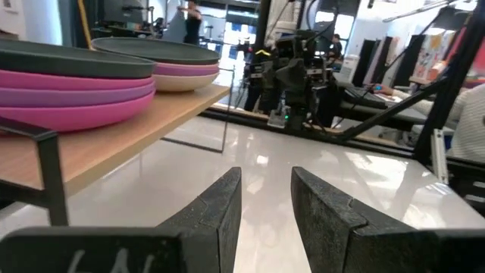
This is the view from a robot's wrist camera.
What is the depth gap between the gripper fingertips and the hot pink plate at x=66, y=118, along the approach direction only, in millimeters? 69 mm.
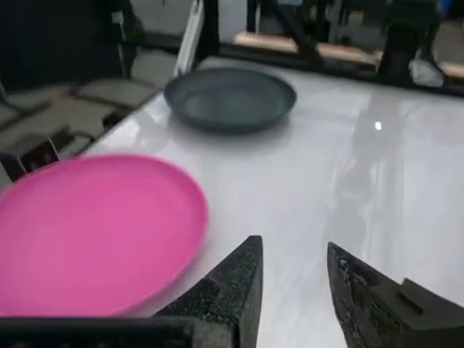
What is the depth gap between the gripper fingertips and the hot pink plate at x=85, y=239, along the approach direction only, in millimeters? 172 mm.
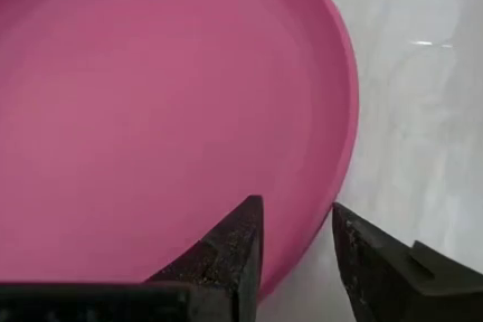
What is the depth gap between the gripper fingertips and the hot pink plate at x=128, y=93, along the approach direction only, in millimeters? 74 mm.
